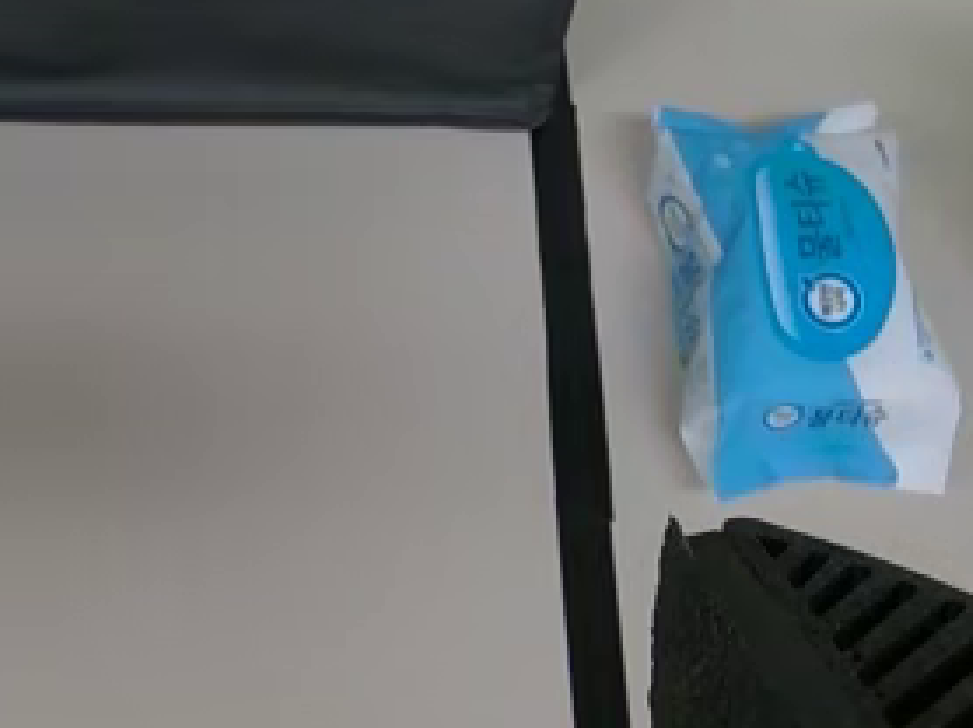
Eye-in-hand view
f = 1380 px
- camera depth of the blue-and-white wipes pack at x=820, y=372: 17 inches
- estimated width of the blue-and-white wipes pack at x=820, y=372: 3 inches
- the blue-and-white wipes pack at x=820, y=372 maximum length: 5 inches
